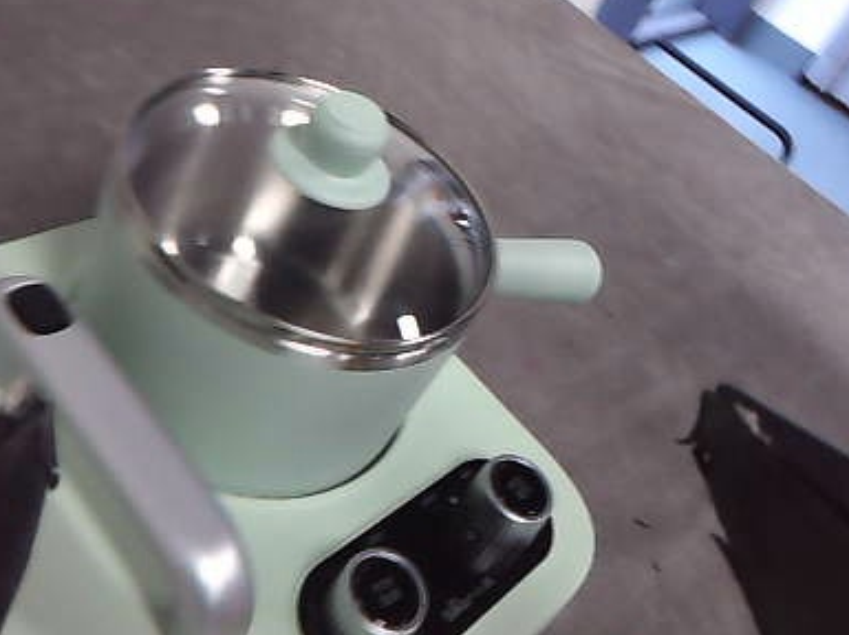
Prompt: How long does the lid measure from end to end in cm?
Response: Approx. 14.9 centimeters.

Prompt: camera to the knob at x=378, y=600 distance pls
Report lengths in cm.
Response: Approx. 35.8 centimeters.

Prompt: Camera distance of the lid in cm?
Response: Approx. 36.8 centimeters.

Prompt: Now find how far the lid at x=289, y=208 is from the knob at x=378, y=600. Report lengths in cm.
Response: Approx. 14.4 centimeters.

